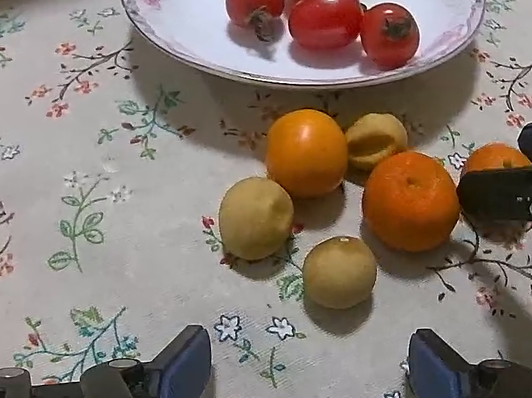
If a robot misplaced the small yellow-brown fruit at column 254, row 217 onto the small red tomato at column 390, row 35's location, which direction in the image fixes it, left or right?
left

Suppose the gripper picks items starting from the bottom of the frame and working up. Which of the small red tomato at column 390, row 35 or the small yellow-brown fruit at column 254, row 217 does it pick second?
the small red tomato

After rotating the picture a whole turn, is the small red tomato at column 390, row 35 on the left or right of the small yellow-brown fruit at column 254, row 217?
right

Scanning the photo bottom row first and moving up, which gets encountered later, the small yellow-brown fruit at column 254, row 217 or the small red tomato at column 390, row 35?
the small red tomato

